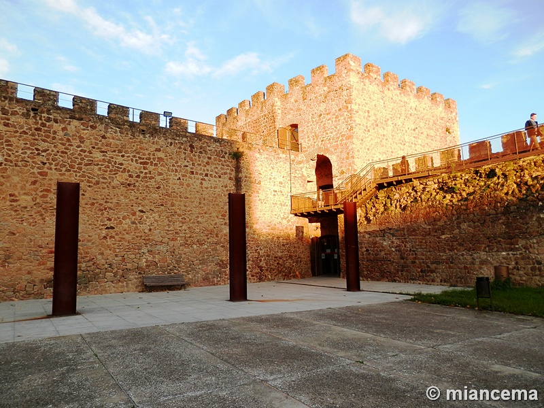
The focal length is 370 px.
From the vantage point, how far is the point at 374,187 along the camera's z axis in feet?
50.8

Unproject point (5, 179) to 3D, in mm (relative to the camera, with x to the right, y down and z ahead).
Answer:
(-7537, -703, 10461)

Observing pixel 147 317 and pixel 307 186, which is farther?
pixel 307 186

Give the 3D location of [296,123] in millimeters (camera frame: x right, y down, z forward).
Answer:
(1352, -4389, 20125)

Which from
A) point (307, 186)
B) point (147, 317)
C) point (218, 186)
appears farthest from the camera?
point (307, 186)

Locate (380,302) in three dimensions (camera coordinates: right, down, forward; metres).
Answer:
(2.57, 2.34, 8.75)

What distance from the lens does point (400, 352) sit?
172 inches

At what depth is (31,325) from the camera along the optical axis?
6.19 meters

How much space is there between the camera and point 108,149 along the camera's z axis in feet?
40.9

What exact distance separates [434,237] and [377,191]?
332cm

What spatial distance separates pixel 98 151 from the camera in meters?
12.2

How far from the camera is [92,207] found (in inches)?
468

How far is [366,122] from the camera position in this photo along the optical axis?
1825 cm

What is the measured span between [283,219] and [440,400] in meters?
14.7

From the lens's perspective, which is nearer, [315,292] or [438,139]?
[315,292]

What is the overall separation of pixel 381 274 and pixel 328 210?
146 inches

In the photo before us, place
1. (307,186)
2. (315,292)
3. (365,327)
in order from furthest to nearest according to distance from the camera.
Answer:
(307,186) → (315,292) → (365,327)

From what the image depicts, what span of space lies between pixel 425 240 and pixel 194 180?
8915 mm

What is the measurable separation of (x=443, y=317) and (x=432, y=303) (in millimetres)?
1847

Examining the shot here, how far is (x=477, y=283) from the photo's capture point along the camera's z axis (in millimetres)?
7660

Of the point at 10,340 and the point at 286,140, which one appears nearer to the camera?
the point at 10,340

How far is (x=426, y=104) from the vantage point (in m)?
21.6

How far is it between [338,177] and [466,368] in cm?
1476
